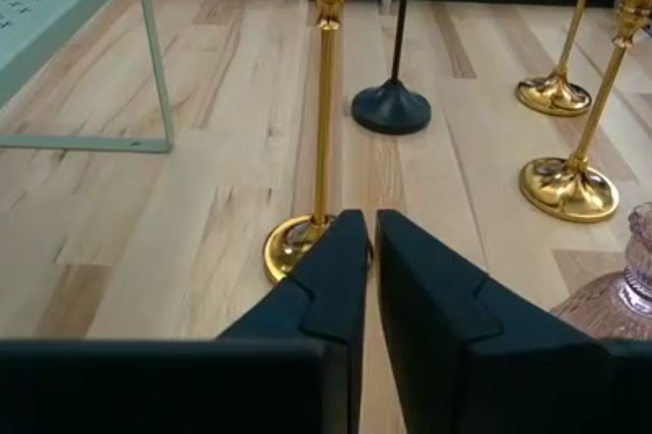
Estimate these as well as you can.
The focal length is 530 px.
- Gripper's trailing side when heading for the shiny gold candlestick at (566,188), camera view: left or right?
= left
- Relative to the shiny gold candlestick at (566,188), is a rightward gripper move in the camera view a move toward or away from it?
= toward
